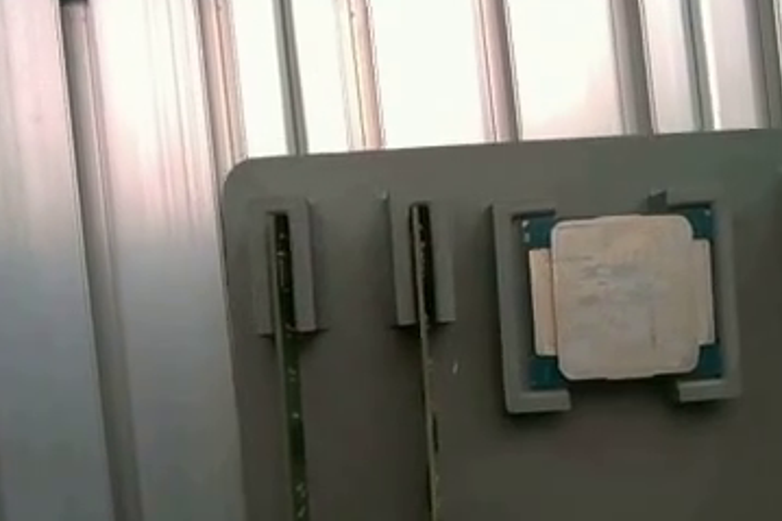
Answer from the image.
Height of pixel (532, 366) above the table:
18 mm
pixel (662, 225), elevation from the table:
22 mm
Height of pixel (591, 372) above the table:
21 mm
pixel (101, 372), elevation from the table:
0 mm
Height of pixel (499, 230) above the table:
18 mm
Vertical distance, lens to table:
246 mm
